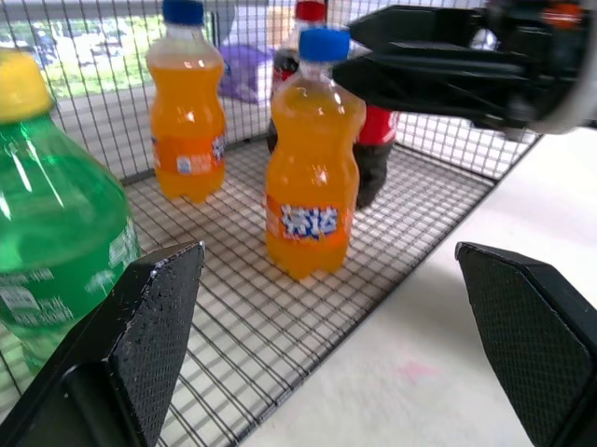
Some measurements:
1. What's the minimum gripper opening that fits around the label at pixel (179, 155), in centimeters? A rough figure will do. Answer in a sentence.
A gripper closing on the label at pixel (179, 155) needs an opening of about 3 centimeters.
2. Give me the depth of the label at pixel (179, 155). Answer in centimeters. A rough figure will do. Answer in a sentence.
The label at pixel (179, 155) has a depth from the camera of 31 centimeters.
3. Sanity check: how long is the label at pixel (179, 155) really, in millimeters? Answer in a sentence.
The real-world length of the label at pixel (179, 155) comes to approximately 59 millimeters.
